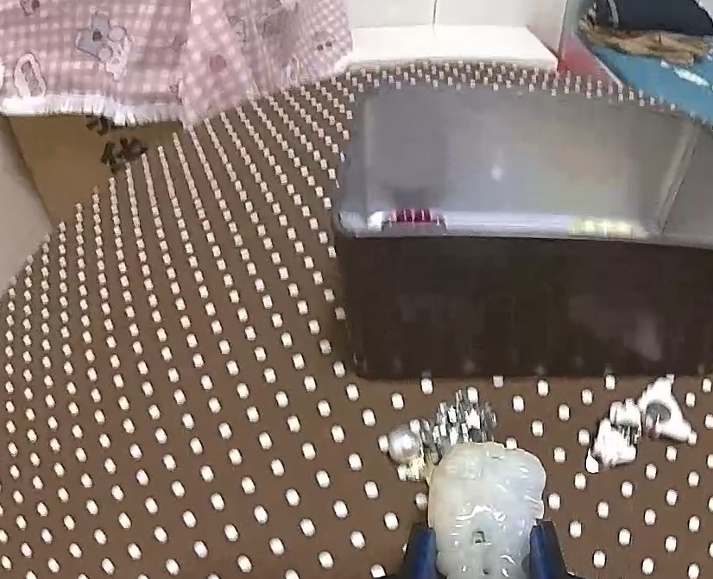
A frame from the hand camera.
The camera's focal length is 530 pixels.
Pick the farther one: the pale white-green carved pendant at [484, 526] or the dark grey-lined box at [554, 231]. The dark grey-lined box.
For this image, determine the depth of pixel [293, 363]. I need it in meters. About 0.204 meters.
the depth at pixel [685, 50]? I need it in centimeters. About 114.7 centimeters.
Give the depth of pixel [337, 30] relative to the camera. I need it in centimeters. About 123.5 centimeters.
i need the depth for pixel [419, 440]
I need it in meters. About 0.166 meters.
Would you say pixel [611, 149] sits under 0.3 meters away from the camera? Yes.
